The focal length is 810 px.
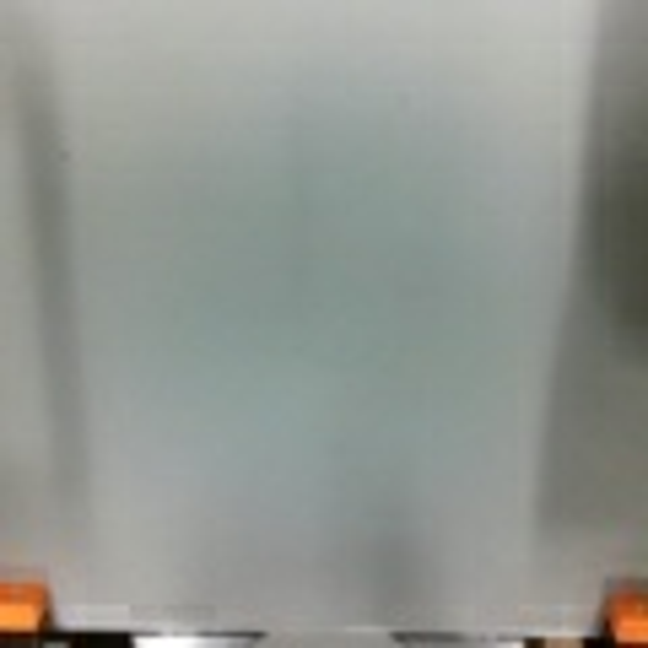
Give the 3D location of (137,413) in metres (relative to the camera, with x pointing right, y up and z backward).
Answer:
(-0.091, -0.027, -0.350)

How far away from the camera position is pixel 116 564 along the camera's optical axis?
15.03 inches

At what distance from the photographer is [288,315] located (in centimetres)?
33.0

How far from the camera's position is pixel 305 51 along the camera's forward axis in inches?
11.72

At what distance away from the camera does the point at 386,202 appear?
31.4 cm

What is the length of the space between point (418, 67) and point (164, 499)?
21.2 centimetres

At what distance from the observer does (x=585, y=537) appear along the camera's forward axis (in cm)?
37.0

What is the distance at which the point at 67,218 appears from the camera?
1.052ft

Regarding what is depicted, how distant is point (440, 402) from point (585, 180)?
105 millimetres

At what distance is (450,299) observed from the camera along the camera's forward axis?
1.068 feet

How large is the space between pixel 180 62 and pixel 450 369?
15.7 centimetres

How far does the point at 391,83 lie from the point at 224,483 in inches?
7.18

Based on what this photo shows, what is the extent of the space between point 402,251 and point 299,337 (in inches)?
2.16

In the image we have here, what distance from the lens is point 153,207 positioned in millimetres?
318

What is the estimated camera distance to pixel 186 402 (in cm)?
34.7

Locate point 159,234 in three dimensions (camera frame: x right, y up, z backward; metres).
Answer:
(-0.075, 0.045, -0.321)

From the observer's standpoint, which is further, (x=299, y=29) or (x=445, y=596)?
(x=445, y=596)

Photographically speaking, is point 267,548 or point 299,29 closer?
point 299,29

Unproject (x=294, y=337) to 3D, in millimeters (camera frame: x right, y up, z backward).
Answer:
(-23, 5, -334)

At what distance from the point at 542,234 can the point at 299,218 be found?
0.309 feet
